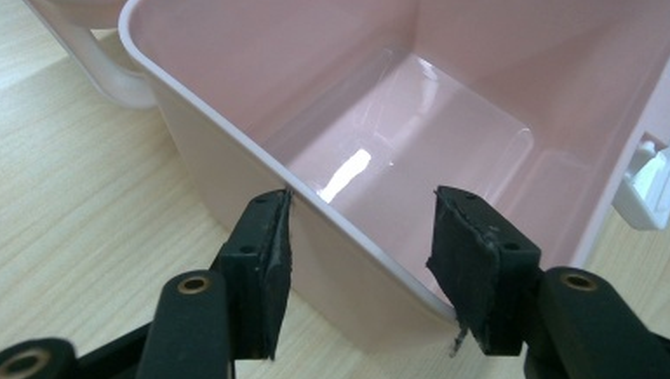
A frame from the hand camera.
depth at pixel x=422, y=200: 9.7 inches.
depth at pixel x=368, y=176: 9.8 inches.
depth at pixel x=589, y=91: 9.2 inches.
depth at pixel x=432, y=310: 3.5 inches.
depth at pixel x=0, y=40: 10.8 inches.
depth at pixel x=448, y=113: 11.1 inches.
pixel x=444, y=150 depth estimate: 10.5 inches.
